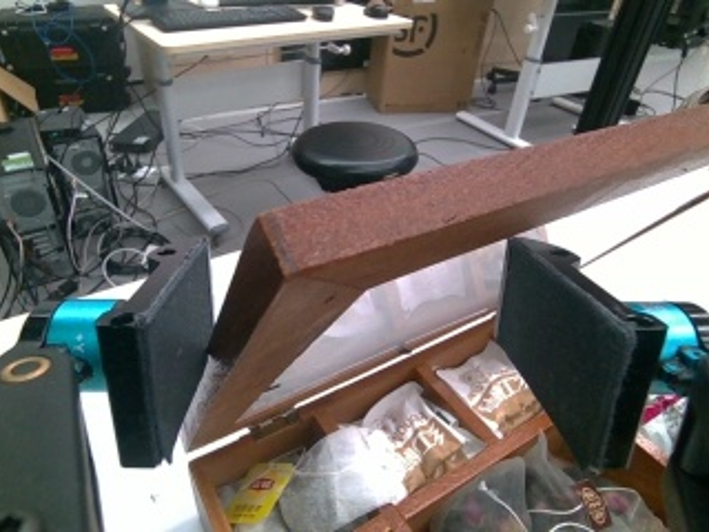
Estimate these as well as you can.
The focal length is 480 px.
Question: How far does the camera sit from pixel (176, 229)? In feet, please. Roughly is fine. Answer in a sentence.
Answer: The camera depth at pixel (176, 229) is 5 feet.

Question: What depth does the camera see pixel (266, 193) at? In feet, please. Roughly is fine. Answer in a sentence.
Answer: The range from the camera to pixel (266, 193) is 6 feet.

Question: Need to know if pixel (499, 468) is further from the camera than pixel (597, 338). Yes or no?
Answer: Yes

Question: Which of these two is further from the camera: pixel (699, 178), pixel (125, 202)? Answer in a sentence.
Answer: Between pixel (699, 178) and pixel (125, 202), the one lying at greater depth is pixel (125, 202).

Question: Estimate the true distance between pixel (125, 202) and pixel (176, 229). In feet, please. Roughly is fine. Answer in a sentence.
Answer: The direct distance between pixel (125, 202) and pixel (176, 229) works out to 1 foot.

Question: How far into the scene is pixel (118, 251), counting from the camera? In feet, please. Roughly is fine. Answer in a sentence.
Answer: The z-distance from the camera to pixel (118, 251) is 5 feet.

